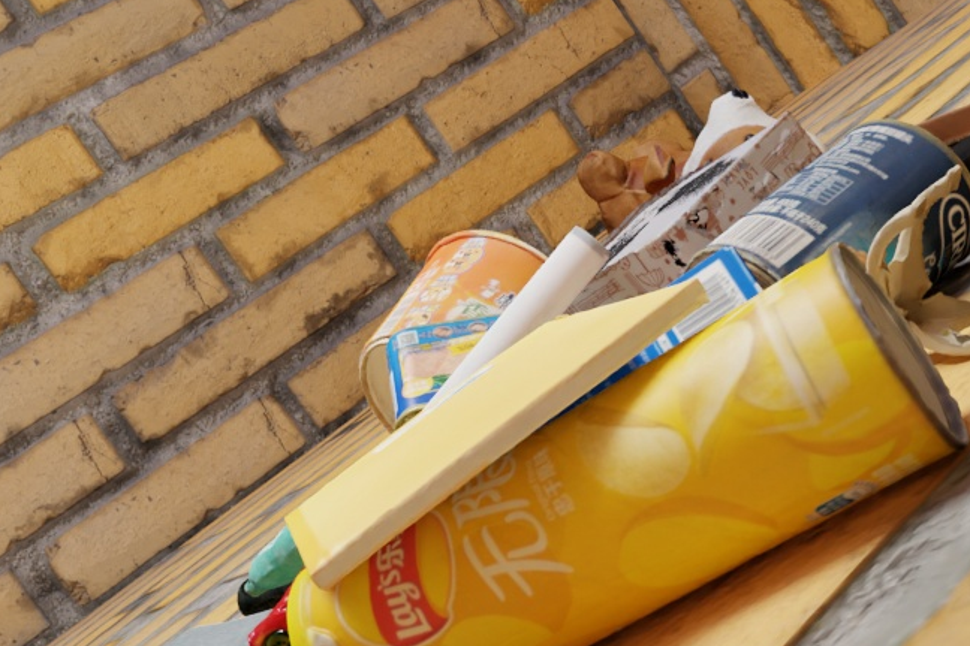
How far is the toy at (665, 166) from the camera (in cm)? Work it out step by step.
Opposite edges: (590, 198), (749, 94)
True size ~ 14.7 cm
Size in pixels = sqrt((749 - 590)**2 + (198 - 94)**2) = 190 px
Focal length ~ 1370 px
Depth = focal length * true size / size in pixels = 1370 * 14.7 / 190 = 106.0 cm
